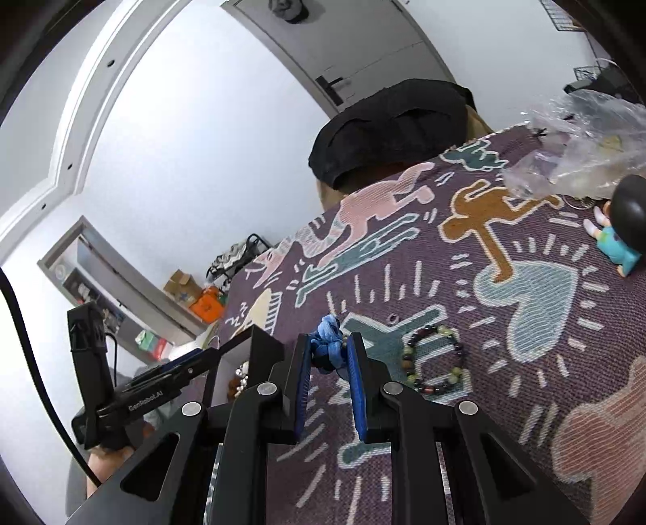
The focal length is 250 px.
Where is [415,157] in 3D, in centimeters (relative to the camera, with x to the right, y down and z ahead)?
(21.4, -29.2, 52.7)

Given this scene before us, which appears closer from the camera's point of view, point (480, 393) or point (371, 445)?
point (480, 393)

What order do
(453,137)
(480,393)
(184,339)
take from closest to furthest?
(480,393) < (453,137) < (184,339)

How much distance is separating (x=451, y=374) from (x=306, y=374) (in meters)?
0.146

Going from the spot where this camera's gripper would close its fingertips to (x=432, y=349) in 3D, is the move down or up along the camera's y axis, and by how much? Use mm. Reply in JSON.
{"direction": "down", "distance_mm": 30}

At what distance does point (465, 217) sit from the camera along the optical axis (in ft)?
0.933

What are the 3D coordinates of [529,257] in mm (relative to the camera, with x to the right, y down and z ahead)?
(204, -21, 189)

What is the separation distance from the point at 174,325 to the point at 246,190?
1983 mm

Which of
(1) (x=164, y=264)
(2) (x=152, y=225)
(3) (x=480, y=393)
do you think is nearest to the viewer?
(3) (x=480, y=393)

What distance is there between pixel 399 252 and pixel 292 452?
282 millimetres

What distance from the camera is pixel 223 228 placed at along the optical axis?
197.3 cm

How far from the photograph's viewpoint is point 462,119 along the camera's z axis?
0.429m

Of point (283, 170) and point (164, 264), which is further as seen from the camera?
point (164, 264)

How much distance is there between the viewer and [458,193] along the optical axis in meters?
0.323

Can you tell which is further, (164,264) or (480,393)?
(164,264)

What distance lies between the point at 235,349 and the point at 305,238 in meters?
0.282

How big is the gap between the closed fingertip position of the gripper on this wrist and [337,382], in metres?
0.143

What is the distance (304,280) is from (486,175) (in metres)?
0.354

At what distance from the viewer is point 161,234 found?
2.009 meters

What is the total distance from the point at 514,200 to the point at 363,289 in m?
0.239

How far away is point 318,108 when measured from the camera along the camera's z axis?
1328 millimetres

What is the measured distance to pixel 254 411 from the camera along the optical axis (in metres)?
0.063

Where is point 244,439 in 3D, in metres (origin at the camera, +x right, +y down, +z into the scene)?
(-0.021, 0.041, 0.051)

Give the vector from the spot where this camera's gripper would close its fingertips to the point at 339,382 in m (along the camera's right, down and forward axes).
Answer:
(0.012, 0.074, 0.120)

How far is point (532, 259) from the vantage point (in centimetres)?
18.6

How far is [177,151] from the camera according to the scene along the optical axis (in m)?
1.493

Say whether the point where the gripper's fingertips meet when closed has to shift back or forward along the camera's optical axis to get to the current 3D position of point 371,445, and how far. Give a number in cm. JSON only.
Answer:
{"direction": "forward", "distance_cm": 4.9}
